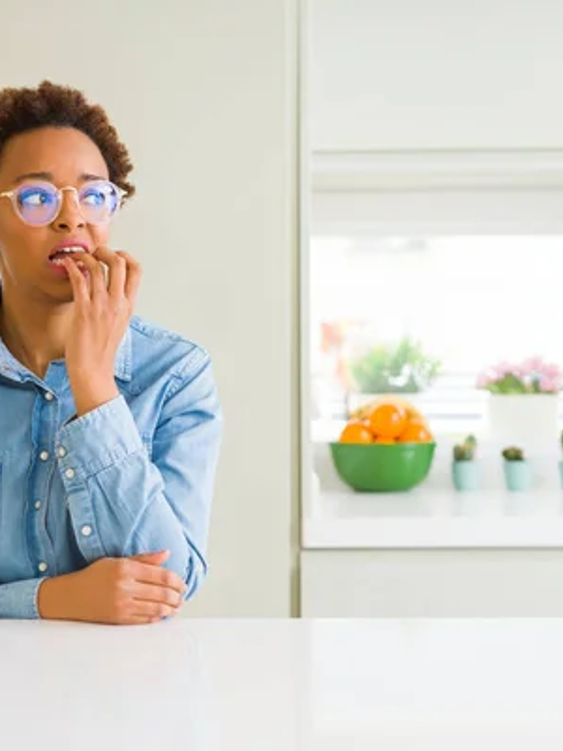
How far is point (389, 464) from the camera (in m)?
2.902
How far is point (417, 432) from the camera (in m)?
2.947
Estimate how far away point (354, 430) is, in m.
2.953
